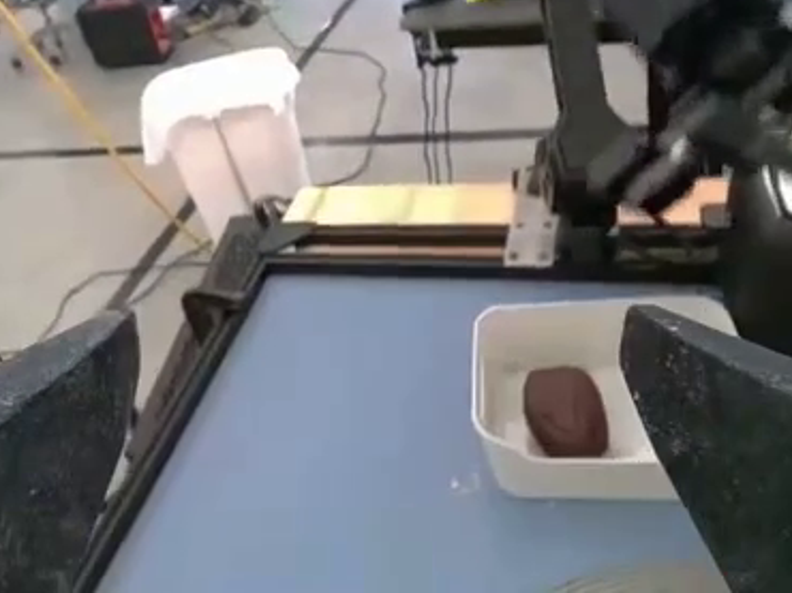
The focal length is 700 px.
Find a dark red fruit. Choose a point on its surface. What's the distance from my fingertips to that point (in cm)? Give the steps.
Where the fingertips would meet: at (399, 335), depth ≈ 11.0 cm
Dark red fruit: at (566, 409), depth ≈ 52.0 cm
Ahead = object depth - fingertip depth = 52.0 - 11.0 = 41.0 cm
Right of the fingertips ≈ 16.4 cm
Down from the fingertips ≈ 12.8 cm
Total distance = √(ahead² + right² + down²) = √(41.0² + 16.4² + 12.8²) = 46.0 cm
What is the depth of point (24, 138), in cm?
359.2
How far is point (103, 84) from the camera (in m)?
3.996
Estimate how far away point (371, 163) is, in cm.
262.8
